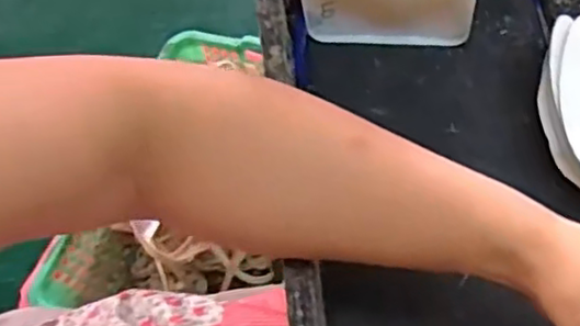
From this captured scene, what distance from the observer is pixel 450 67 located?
495 millimetres

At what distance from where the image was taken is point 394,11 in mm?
486

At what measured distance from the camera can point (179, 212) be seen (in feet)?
1.111

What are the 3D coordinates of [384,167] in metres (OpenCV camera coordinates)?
(0.042, 0.002, 0.319)

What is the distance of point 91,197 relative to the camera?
33.6 cm

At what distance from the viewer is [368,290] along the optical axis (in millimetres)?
441

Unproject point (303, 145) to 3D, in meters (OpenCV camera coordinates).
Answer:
(0.007, -0.008, 0.328)

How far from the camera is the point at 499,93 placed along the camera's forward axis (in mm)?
474

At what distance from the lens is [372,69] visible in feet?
1.648

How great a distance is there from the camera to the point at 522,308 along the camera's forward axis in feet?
1.382

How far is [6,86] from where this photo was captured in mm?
334
